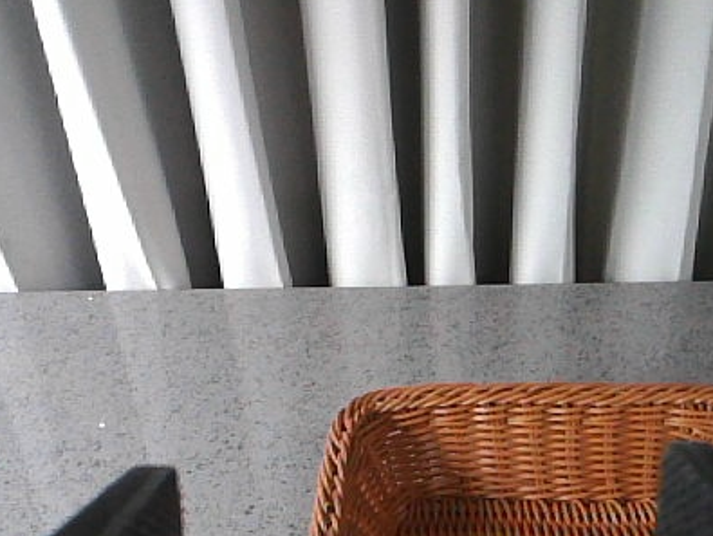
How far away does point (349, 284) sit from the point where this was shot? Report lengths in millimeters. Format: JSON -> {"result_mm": 736}
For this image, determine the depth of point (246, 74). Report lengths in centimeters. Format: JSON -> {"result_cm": 64.6}
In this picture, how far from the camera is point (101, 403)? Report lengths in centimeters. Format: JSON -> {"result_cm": 62.5}
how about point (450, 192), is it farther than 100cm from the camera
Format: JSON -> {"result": false}
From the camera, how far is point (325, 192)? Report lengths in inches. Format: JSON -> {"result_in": 27.7}
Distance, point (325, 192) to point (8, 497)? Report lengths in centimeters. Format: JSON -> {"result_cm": 30.7}
